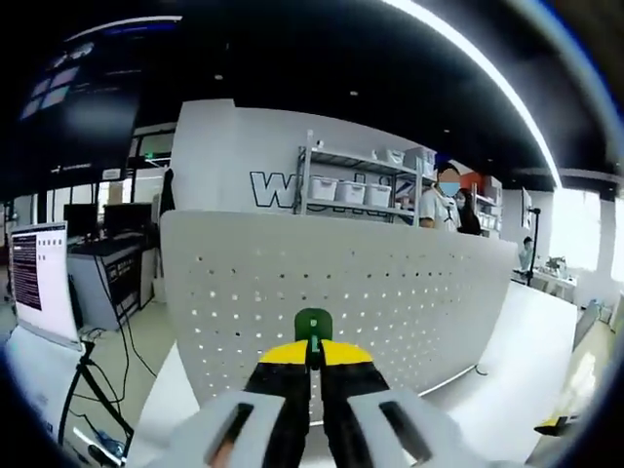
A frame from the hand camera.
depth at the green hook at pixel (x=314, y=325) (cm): 12
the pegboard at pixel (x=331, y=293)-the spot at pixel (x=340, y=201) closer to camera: pegboard at pixel (x=331, y=293)
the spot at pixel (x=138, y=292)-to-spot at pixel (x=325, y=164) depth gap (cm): 108
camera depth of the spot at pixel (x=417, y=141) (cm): 290
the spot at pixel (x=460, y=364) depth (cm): 35
